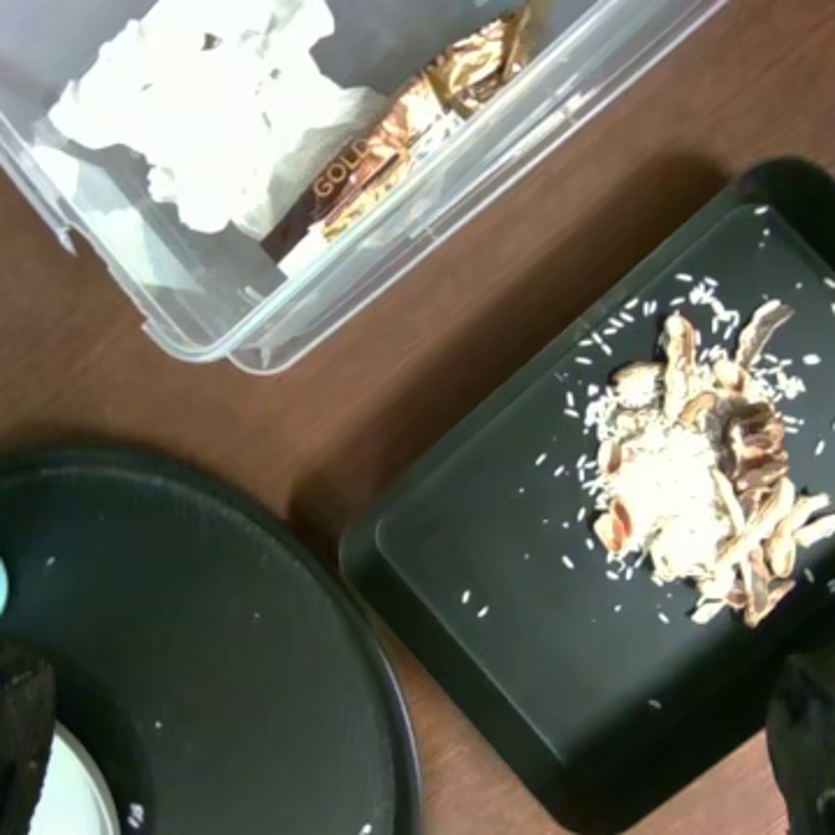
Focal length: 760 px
How far are you from the gold-brown wrapper seen at (462, 80)? Measure from the fingertips.
Answer:
306 mm
Looking at this frame, how far are the fingertips from the shallow black tray seen at (230, 699)?
Answer:
336 mm
Which way must you shift to be aligned with the black rectangular tray seen at (611, 694): left or right?
Answer:
right
Moving forward 500 mm along where it's aimed, does the hand stay short of the black rectangular tray seen at (611, 694)?
Answer:
no
